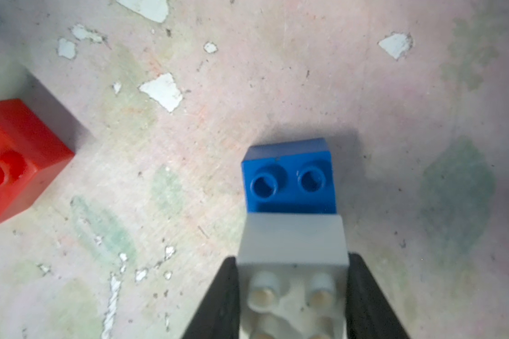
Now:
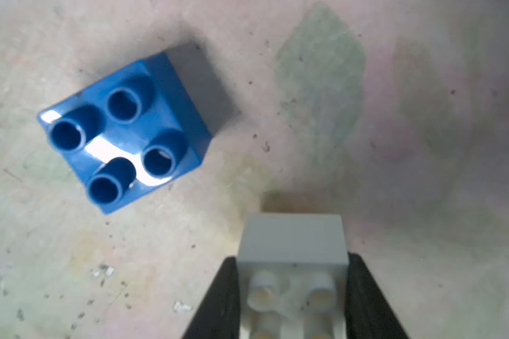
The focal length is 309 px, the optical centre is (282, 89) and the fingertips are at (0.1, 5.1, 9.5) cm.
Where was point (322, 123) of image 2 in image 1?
[453, 232]
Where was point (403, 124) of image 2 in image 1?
out of view
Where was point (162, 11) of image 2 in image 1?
[344, 127]
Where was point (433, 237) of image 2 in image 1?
out of view
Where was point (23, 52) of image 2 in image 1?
[237, 141]
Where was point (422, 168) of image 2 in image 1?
out of view
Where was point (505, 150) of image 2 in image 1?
out of view
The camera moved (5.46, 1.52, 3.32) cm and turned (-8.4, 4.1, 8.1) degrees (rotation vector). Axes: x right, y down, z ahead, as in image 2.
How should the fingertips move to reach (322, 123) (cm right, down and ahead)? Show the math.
In image 1: (453, 232)
Lens distortion: small
With the camera's turn undone = (453, 232) rotated by (8.4, -4.1, -8.1) degrees = (432, 155)
Parallax in x = 432 - 322 = 110 px
Pixels from centre = 432 - 282 = 150 px
Depth = (focal length * move right - pixels from centre * move ahead) / parallax = (309 * 5.46 - 150 * 3.32) / 110 = (1687.14 - 498) / 110 = 1189.14 / 110 = 10.8 cm
Right of the camera = (x - centre x) * depth / focal length = (322 - 282) * 10.8 / 309 = 1.4 cm
Down from the camera = (y - centre y) * depth / focal length = (123 - 89) * 10.8 / 309 = 1.2 cm
Offset = (right, down, depth) - fingertips = (1.4, 1.2, 10.8) - (0.1, 5.1, 9.5) = (1.3, -3.9, 1.3) cm
Between the fingers? no
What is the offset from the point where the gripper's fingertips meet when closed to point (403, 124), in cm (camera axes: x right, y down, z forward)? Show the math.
In image 1: out of view, so can't triangulate
Depth by eye ≈ 11.2 cm
Right of the camera = (x - centre x) * depth / focal length = (403 - 282) * 11.2 / 309 = 4.4 cm
Down from the camera = (y - centre y) * depth / focal length = (124 - 89) * 11.2 / 309 = 1.3 cm
Offset = (right, down, depth) - fingertips = (4.4, 1.3, 11.2) - (0.1, 5.1, 9.5) = (4.3, -3.8, 1.7) cm
Between the fingers? no
